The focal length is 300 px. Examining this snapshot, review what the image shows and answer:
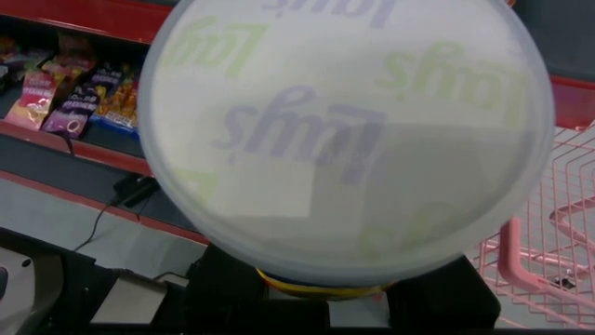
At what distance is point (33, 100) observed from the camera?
2.640ft

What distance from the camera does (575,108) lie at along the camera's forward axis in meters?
0.256

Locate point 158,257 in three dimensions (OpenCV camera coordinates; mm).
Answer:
(-503, 327, 1116)

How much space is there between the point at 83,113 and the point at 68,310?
660 millimetres

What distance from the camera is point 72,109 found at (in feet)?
2.565

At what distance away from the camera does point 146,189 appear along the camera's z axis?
1.108 meters

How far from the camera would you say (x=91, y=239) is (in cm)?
116.0

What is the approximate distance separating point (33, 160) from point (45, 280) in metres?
1.279

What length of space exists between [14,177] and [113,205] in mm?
487

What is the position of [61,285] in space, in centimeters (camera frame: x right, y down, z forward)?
(-21.5, 10.7, 27.9)

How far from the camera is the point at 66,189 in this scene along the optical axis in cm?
117.9

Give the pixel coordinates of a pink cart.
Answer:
(548, 251)

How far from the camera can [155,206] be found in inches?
43.52

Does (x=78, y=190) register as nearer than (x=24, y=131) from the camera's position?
No

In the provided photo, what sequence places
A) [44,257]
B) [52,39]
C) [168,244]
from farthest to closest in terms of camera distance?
[168,244] > [52,39] > [44,257]

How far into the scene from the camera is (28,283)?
282 mm

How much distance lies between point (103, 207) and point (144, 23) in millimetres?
1069

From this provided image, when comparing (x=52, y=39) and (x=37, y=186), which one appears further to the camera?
(x=37, y=186)
